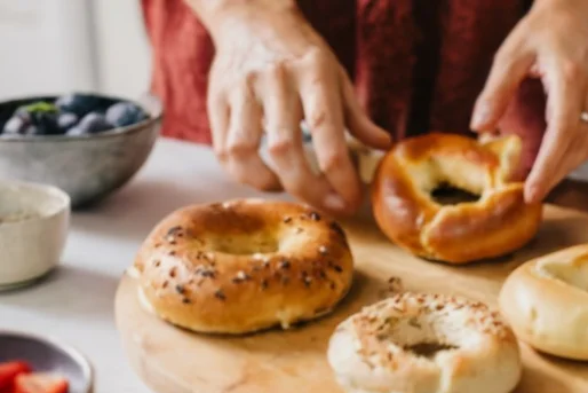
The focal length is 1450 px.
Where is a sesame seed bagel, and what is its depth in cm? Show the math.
Position in the image: (244, 266)
Opposite edges: (136, 273), (351, 261)
Span in the image = √((351 − 136)² + (273 − 261)²) = 215 px
Physical span ≈ 11.0 cm
Distance = focal length × physical span ÷ span in the image = 1450 × 11.0 ÷ 215 = 74.2 cm
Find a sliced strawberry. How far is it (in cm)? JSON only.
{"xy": [42, 390], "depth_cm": 60.5}
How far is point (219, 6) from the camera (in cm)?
87.8
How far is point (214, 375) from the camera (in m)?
0.69
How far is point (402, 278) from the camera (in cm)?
79.8
